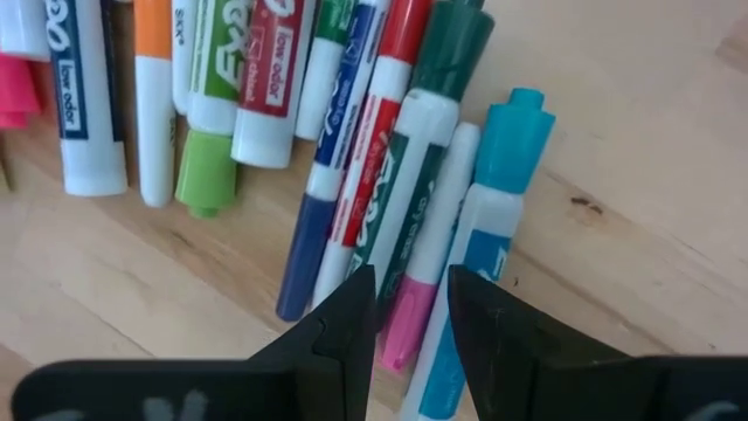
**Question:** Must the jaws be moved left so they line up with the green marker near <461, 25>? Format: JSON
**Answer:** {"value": false}

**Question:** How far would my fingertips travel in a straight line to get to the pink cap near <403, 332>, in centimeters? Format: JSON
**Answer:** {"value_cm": 2.5}

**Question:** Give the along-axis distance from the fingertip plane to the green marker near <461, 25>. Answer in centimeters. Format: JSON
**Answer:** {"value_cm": 1.8}

